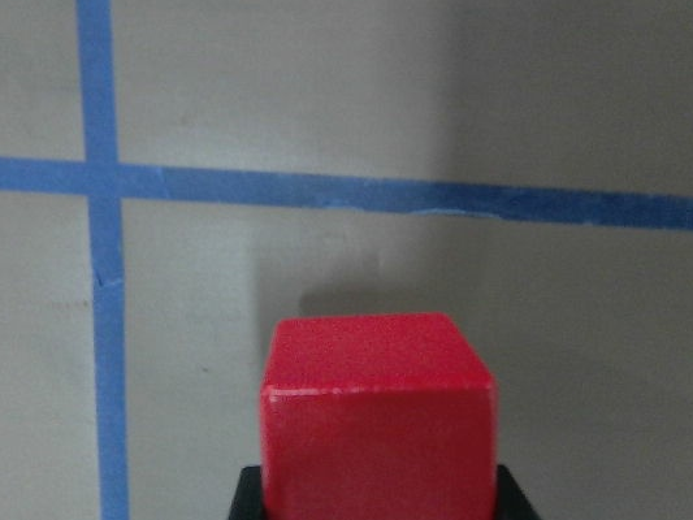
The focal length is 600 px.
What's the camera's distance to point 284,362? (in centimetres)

14.0

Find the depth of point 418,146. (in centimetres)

17.9

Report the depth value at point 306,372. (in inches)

5.3

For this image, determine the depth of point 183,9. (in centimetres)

17.3

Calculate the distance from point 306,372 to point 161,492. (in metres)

0.102

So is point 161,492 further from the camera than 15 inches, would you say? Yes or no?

no

